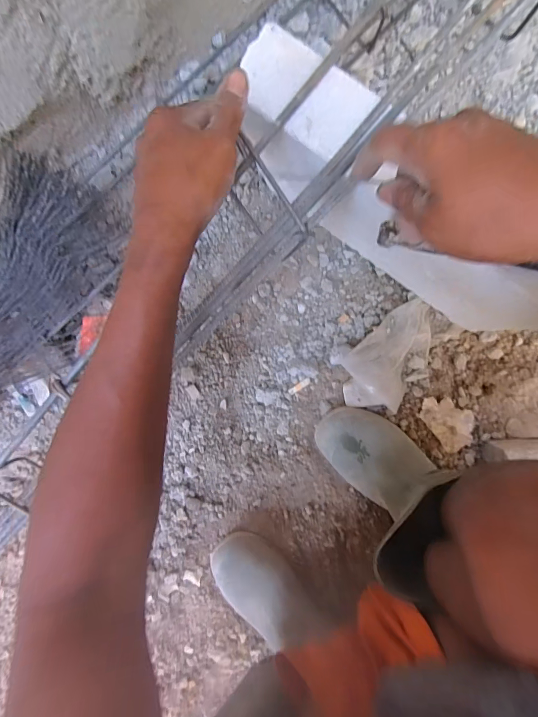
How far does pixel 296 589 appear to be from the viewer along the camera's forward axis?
55.6cm

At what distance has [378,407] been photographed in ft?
1.825

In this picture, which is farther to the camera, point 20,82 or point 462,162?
point 20,82

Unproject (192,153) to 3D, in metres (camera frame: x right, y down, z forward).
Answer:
(-0.052, -0.140, 0.246)

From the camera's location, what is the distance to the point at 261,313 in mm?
548

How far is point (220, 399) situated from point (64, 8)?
46.3cm

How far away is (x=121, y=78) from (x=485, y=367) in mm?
644

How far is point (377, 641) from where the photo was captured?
0.377m

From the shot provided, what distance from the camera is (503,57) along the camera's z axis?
0.513 metres

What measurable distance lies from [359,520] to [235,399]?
26.9 centimetres

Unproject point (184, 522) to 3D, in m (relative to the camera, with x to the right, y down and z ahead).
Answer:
(-0.130, 0.252, 0.554)

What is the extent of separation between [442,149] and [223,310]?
0.213 meters

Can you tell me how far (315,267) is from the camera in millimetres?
536

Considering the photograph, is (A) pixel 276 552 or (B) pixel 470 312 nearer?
(B) pixel 470 312

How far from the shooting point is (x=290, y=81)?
337mm

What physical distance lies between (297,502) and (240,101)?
53.2 cm

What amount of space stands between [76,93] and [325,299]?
40.2 cm

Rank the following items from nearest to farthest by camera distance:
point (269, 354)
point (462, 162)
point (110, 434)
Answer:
point (462, 162) → point (110, 434) → point (269, 354)

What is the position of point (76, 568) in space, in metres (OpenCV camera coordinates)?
(-0.110, 0.120, 0.206)

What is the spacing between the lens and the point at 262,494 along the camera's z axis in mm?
580

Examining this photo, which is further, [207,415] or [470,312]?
[207,415]

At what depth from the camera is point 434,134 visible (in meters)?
0.193

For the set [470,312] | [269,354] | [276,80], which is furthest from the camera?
[269,354]
